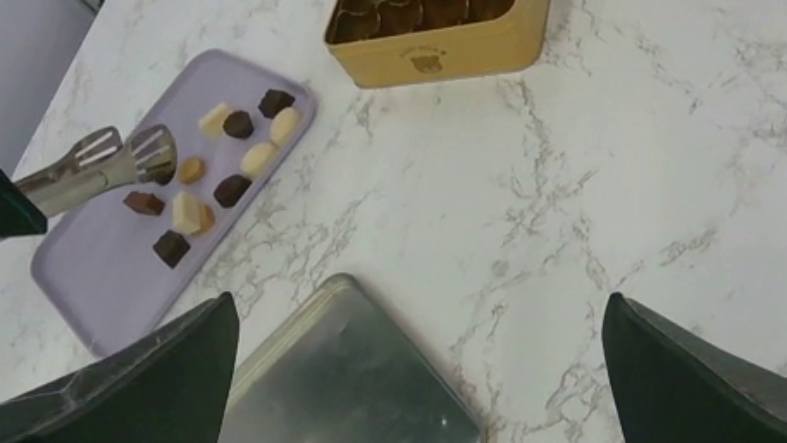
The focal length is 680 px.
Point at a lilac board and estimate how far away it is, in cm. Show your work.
Location: (97, 269)
Edges: (68, 323), (265, 70)
Apparent size = √((265 − 68)² + (323 − 70)²) = 321 px
Actual size ≈ 31.1 cm
Distance = focal length × actual size / apparent size = 680 × 31.1 / 321 = 65.9 cm
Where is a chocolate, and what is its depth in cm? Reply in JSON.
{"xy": [231, 188], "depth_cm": 60.8}
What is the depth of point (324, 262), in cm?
53.8
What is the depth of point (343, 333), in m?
0.494
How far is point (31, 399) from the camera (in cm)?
9.1
